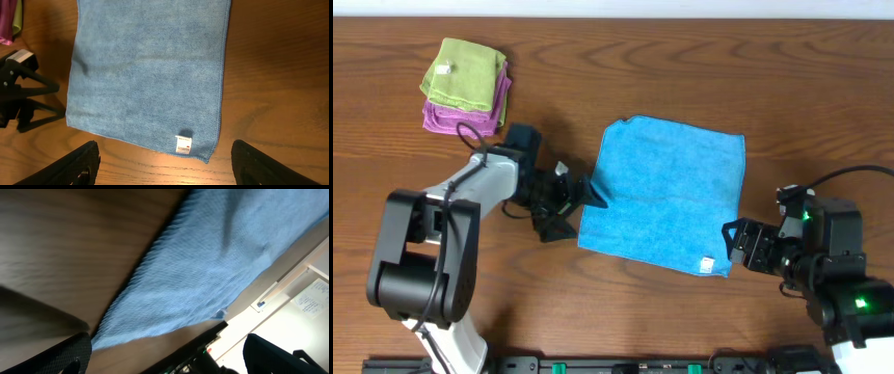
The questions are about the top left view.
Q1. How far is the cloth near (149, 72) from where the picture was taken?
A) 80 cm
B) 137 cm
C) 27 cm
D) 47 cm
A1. C) 27 cm

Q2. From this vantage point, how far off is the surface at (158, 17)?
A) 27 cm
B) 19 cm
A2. A) 27 cm

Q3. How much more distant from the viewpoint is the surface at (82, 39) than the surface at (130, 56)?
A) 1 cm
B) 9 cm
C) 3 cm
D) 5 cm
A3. D) 5 cm

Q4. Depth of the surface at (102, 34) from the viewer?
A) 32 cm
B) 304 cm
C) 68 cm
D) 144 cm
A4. A) 32 cm

